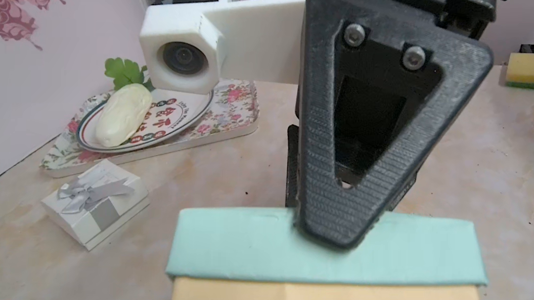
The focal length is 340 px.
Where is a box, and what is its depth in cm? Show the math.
Location: (96, 202)
Endpoints: (78, 176), (118, 227)
Size in pixels = sqrt((118 - 78)**2 + (227 - 176)**2) = 65 px
Actual size ~ 7.1 cm
Depth = focal length * actual size / size in pixels = 340 * 7.1 / 65 = 37.1 cm
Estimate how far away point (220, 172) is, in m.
0.428
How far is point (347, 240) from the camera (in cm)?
8.2
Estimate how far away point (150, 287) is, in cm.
30.3
